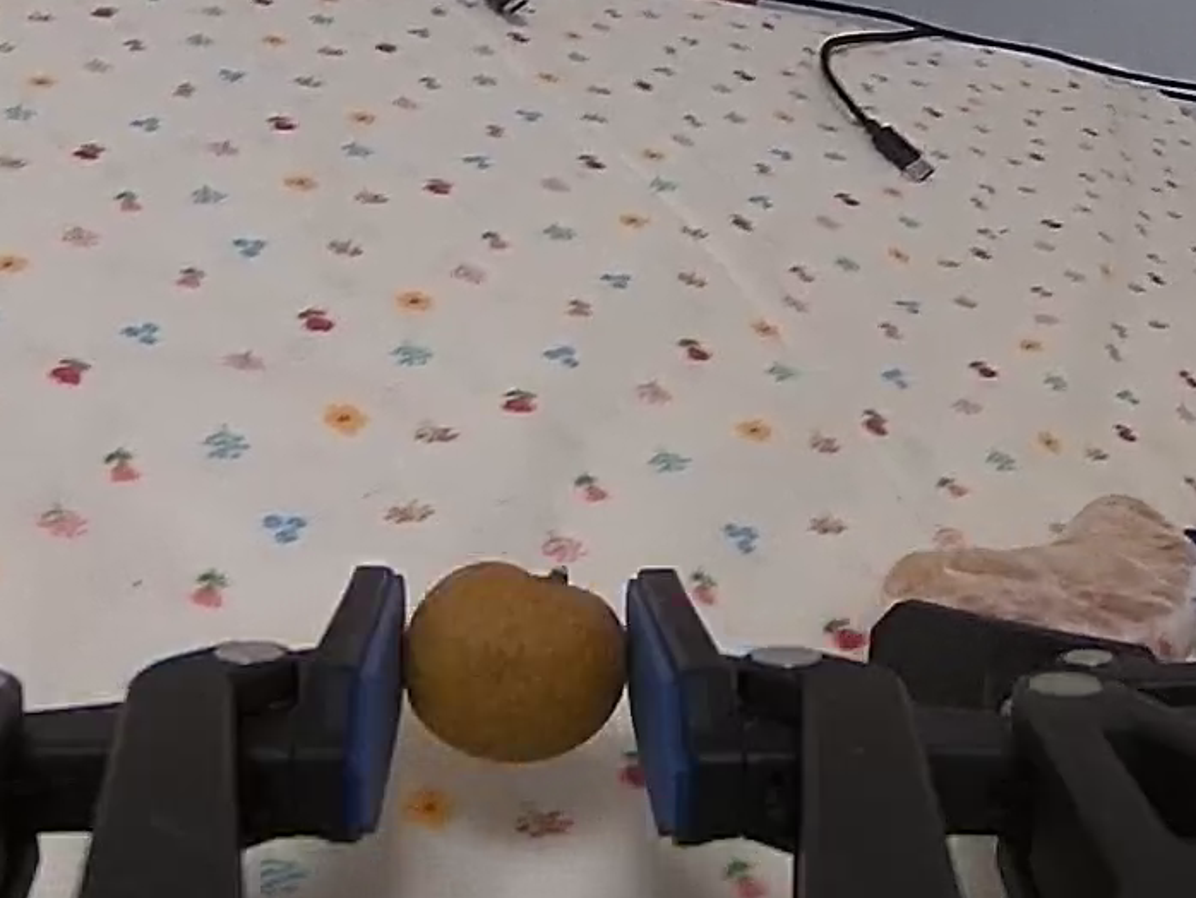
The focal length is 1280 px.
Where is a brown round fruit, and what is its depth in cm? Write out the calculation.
Pixel: (511, 657)
Edges: (514, 566), (514, 761)
Apparent size = 761 - 566 = 195 px
True size: about 2.3 cm
Distance from the camera = focal length * true size / apparent size = 1280 * 2.3 / 195 = 15.1 cm
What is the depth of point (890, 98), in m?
0.49
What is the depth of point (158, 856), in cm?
7.2
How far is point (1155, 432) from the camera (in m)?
0.32
